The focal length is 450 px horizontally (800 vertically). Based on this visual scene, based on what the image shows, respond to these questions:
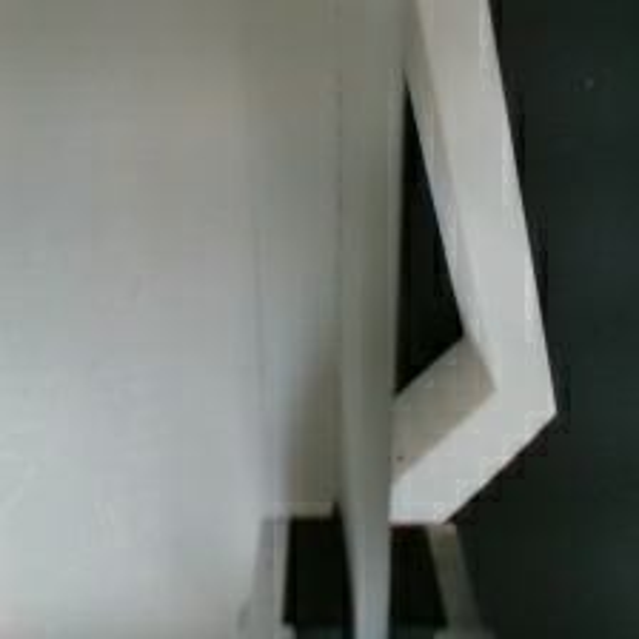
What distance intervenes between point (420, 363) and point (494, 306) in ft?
0.117

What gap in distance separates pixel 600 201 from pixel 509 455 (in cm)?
7.1

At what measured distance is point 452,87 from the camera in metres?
0.150

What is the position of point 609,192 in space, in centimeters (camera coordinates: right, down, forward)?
(11.8, -2.8, 18.7)

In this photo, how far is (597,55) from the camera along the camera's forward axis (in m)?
0.174

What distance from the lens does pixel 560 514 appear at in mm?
222

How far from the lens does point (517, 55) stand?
0.560ft

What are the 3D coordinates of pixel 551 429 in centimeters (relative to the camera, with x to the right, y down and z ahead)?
(10.6, 3.0, 21.0)

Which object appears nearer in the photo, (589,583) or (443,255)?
(443,255)

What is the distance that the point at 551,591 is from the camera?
23.1 centimetres

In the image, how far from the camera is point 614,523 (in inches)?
8.92

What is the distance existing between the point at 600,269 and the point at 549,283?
23 mm

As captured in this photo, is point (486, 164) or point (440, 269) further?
point (440, 269)

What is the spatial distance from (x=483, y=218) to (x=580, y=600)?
14.8 centimetres

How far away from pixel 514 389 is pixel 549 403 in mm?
15

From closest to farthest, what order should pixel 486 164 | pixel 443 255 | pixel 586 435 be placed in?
pixel 486 164
pixel 443 255
pixel 586 435

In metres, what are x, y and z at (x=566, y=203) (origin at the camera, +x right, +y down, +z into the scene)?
(0.099, -0.026, 0.186)

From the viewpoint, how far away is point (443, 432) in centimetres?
17.7

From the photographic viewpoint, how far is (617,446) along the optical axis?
0.217 meters

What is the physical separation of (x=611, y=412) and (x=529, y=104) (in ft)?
0.322

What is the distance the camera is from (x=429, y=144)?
16.1 cm

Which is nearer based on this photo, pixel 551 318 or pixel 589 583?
pixel 551 318

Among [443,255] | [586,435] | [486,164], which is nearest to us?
[486,164]
